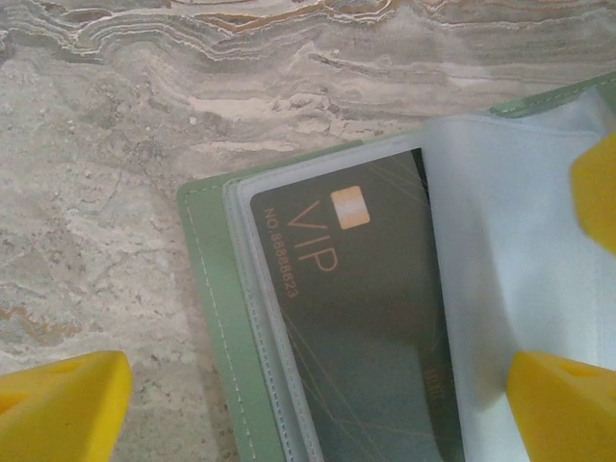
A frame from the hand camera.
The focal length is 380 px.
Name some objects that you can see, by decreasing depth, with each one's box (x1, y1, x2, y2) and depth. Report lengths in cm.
green card holder: [177, 72, 616, 462], 11.3 cm
black VIP card: [250, 149, 463, 462], 10.3 cm

